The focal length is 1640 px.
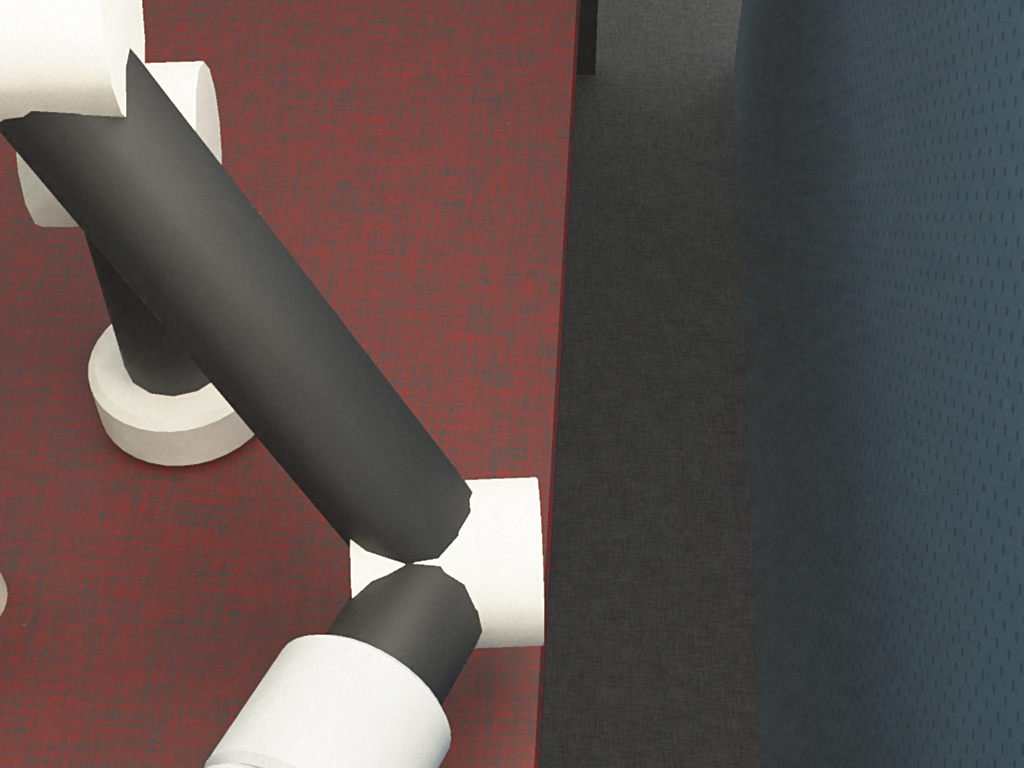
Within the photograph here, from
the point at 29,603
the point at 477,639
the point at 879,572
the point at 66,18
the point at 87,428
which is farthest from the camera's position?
the point at 879,572

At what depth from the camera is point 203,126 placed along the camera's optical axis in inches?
26.84

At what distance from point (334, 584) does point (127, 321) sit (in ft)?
0.501

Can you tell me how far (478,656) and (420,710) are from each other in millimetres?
159

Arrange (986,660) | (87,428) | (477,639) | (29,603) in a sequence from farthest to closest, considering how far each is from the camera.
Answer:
(87,428) > (29,603) > (986,660) > (477,639)

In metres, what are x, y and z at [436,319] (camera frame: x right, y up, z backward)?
(-0.040, 0.034, -0.861)

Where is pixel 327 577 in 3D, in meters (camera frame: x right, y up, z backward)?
(-0.085, -0.090, -0.761)

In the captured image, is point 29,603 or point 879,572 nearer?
point 29,603

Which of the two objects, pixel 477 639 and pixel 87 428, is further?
pixel 87 428

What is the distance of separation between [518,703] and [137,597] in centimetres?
18.3

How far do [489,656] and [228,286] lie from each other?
0.819 ft

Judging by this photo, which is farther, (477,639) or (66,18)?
(477,639)

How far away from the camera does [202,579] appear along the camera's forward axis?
761 mm

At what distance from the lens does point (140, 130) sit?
533mm

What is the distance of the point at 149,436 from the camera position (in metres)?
0.781

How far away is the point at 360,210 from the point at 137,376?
0.185 metres

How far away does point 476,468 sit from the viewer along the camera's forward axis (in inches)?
31.48

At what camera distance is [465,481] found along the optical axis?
2.119ft

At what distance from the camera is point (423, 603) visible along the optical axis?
23.95 inches

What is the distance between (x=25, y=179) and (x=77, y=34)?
179mm

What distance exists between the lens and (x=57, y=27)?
1.638 feet

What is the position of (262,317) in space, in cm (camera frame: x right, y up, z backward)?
(-8.6, 2.3, -56.6)

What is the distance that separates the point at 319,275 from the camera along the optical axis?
88.1cm
